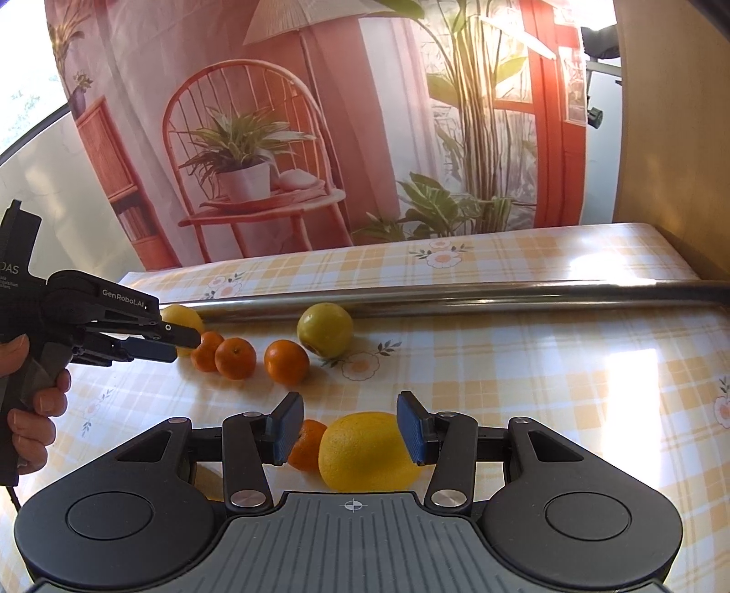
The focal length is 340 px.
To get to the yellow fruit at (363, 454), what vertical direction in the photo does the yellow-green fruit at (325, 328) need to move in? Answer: down
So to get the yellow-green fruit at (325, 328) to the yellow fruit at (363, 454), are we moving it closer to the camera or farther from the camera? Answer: closer
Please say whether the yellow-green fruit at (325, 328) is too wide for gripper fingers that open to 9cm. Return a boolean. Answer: False
